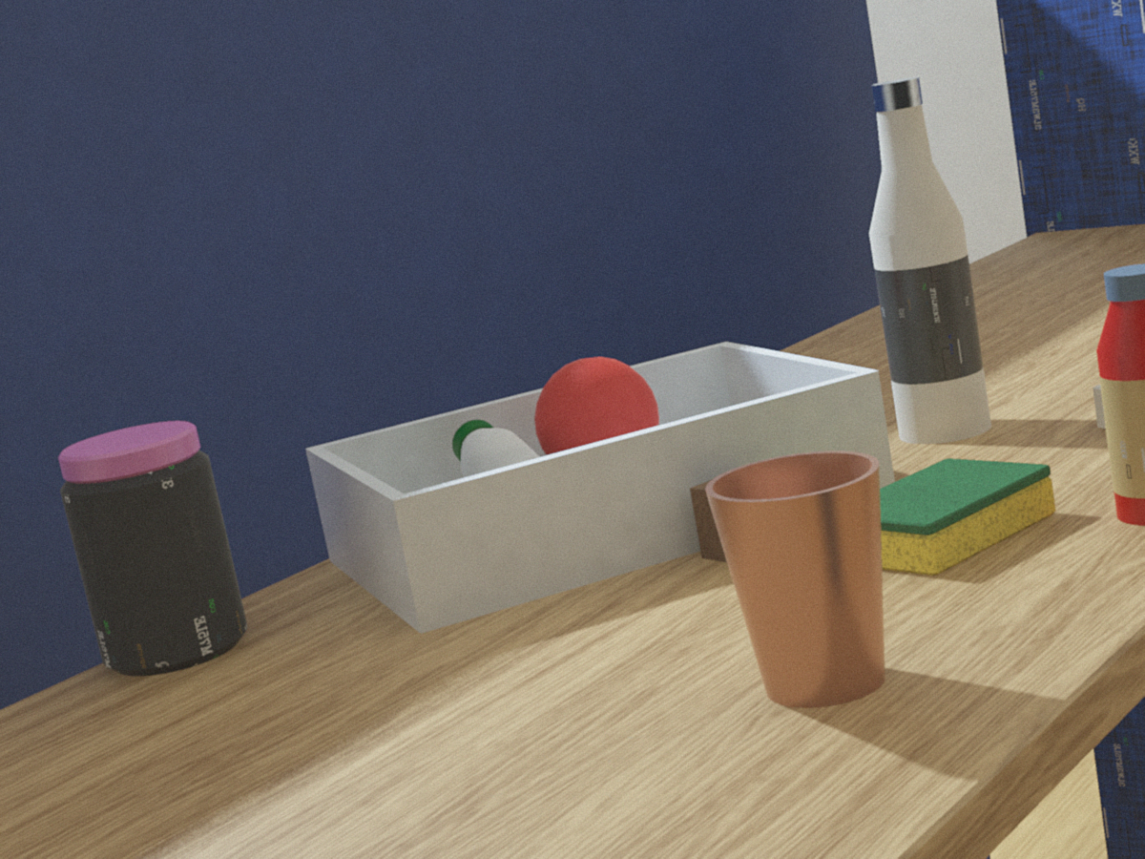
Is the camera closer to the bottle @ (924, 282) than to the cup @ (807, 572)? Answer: no
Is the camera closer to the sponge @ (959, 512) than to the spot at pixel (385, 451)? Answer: yes
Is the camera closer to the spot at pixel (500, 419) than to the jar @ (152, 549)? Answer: no
